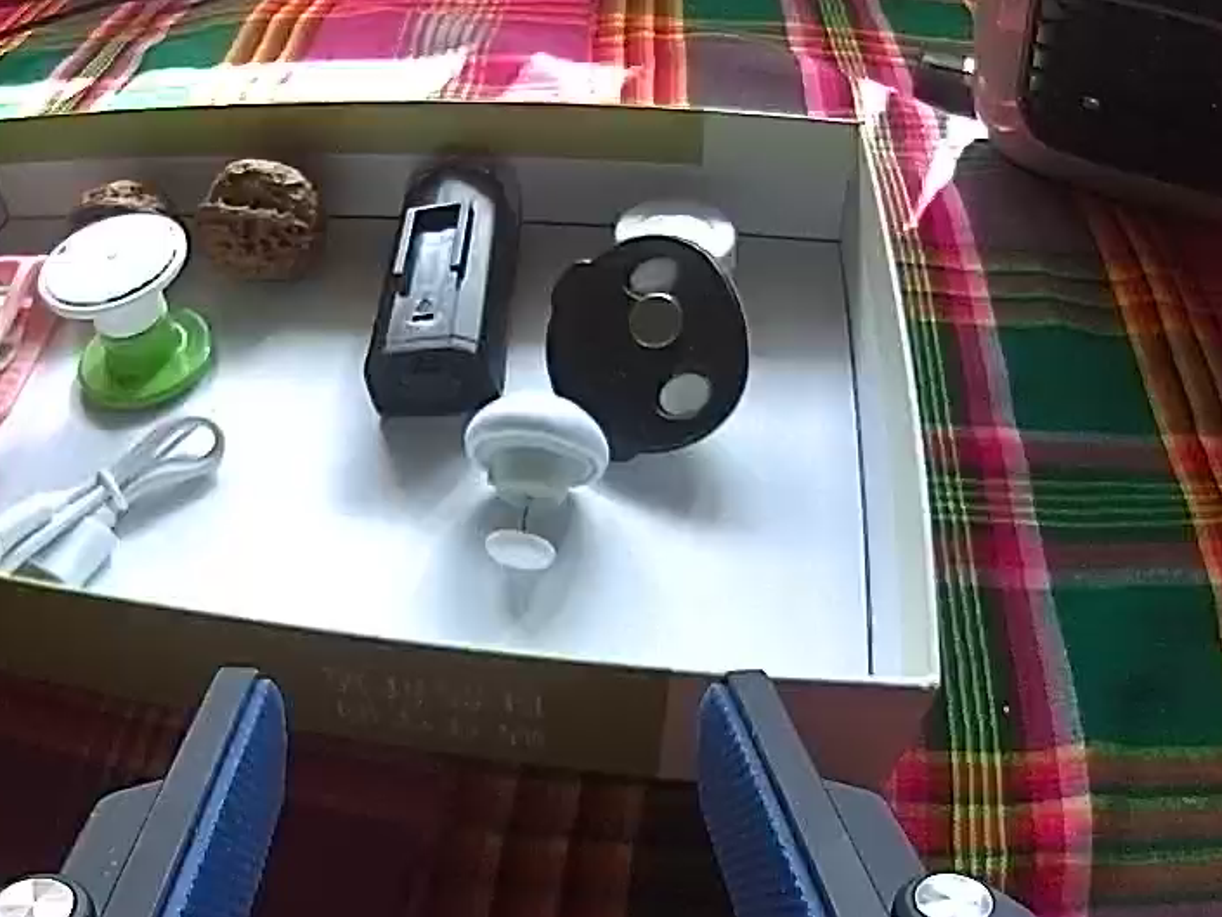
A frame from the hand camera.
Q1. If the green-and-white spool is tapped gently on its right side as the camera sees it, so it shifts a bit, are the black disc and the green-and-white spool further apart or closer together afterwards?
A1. further apart

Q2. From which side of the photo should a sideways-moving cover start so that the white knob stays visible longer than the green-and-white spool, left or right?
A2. left

